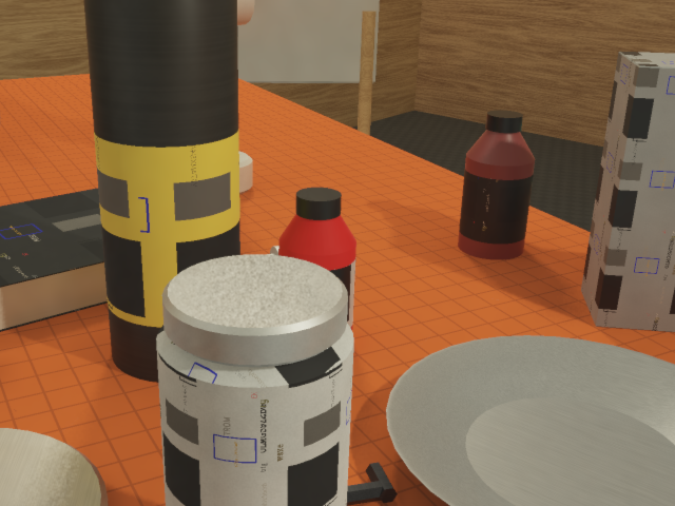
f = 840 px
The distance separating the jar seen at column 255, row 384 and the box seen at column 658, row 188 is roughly 40.1 centimetres.
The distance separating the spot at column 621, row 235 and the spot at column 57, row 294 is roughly 40.8 centimetres.
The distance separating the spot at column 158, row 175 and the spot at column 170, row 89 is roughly 5.1 centimetres.
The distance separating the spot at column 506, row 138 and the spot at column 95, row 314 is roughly 36.6 centimetres.
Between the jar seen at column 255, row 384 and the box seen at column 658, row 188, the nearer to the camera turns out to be the jar.
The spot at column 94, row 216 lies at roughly 71.2 centimetres from the camera.
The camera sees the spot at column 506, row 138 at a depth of 71.5 centimetres.
